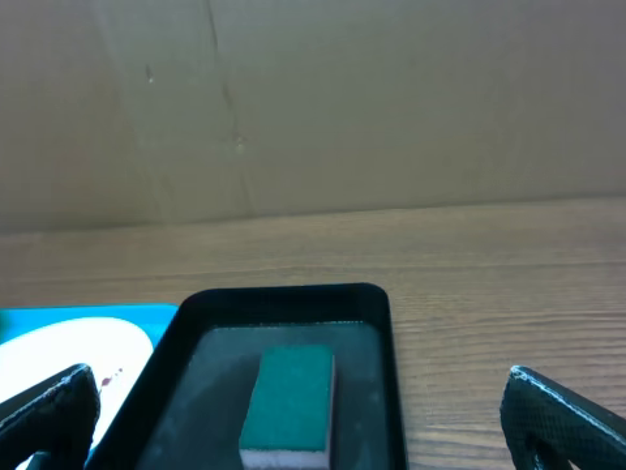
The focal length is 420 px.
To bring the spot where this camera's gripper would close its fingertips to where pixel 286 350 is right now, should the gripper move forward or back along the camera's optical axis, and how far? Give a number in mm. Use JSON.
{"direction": "forward", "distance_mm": 235}

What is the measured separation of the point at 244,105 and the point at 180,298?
0.880ft

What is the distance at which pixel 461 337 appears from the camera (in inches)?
14.55

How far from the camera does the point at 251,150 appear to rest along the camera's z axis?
1.948 ft

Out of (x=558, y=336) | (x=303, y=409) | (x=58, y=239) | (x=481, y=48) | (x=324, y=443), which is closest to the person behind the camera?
(x=324, y=443)

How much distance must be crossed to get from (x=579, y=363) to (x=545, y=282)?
0.372ft

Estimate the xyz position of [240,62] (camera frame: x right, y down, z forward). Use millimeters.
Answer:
(-93, -221, 535)

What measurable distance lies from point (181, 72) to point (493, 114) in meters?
0.407

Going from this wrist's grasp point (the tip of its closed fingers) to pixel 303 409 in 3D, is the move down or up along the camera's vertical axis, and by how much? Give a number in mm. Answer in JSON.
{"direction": "down", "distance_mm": 80}

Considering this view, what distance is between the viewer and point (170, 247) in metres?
0.591

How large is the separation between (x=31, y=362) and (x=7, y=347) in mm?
29

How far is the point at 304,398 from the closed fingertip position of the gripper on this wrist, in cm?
20.5

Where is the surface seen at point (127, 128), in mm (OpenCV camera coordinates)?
(-266, -152, 593)

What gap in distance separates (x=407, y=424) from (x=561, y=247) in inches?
12.10

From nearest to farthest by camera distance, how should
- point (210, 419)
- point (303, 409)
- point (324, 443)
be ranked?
point (324, 443), point (303, 409), point (210, 419)

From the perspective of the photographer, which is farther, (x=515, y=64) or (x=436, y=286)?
(x=515, y=64)

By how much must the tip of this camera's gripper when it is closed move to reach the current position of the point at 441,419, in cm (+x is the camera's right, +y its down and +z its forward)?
(9.3, 9.5, 20.4)

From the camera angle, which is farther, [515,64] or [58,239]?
[58,239]

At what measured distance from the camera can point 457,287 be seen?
0.435m

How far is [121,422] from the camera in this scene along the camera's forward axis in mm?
280

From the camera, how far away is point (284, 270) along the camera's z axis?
503mm

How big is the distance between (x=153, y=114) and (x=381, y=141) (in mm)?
317

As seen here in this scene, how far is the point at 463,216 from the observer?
1.910 feet

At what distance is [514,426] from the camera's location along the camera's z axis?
9.1cm

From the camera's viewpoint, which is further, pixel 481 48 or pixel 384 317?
pixel 481 48

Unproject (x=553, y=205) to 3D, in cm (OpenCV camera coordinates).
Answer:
(32.5, -4.0, 58.1)

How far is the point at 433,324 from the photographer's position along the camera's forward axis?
389 mm
